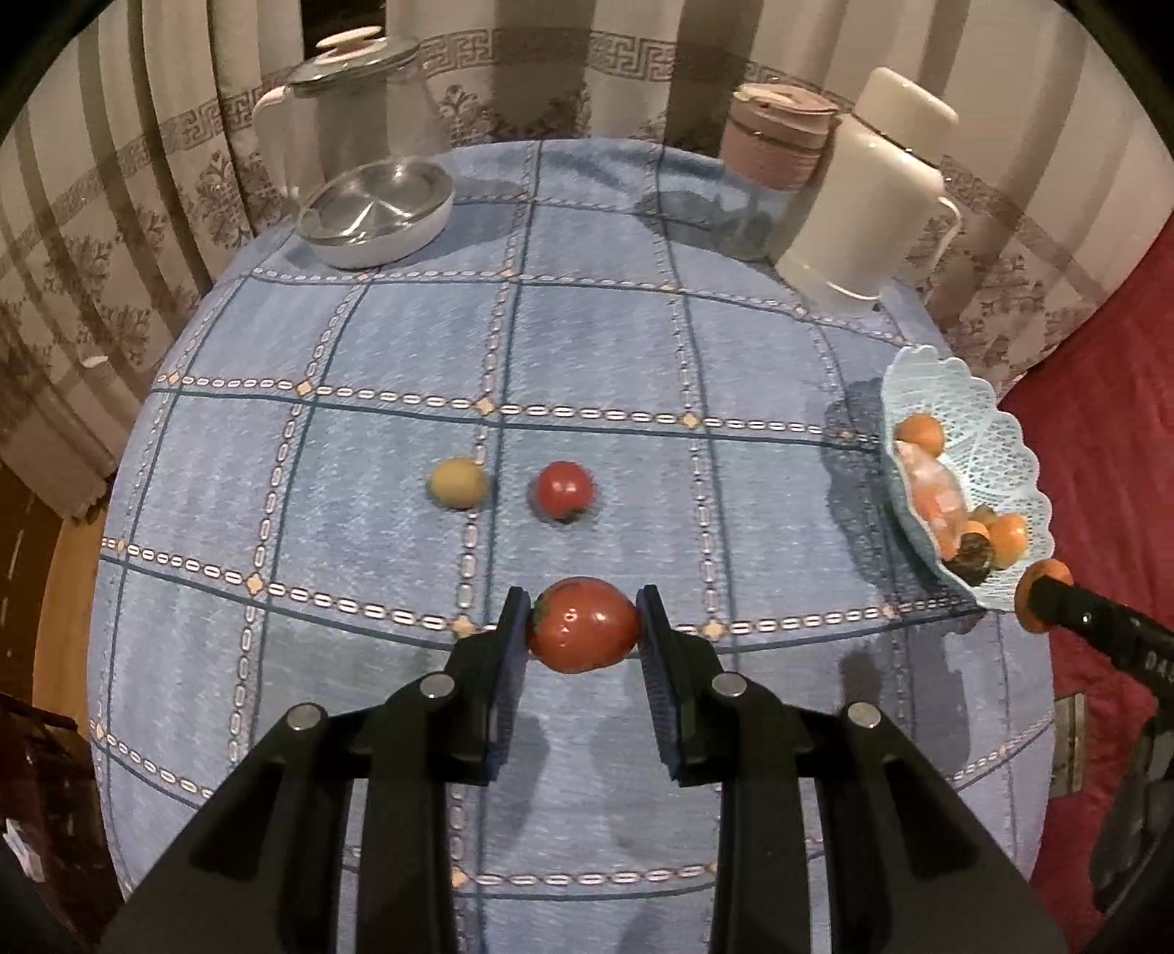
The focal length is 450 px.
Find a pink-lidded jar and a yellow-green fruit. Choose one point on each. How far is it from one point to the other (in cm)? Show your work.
Pink-lidded jar: pixel (776, 127), depth: about 24.2 cm
Yellow-green fruit: pixel (458, 481), depth: about 22.5 cm
Gap in the image plane: about 34.5 cm
Depth gap = 24.2 - 22.5 = 1.7 cm
Straight-line distance = sqrt(gap in the image plane^2 + depth gap^2) = sqrt(34.5^2 + 1.7^2) = 34.5 cm
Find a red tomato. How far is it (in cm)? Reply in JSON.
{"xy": [585, 624], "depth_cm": 10.8}
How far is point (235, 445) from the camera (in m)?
0.228
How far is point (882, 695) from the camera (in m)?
0.206
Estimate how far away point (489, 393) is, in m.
0.272
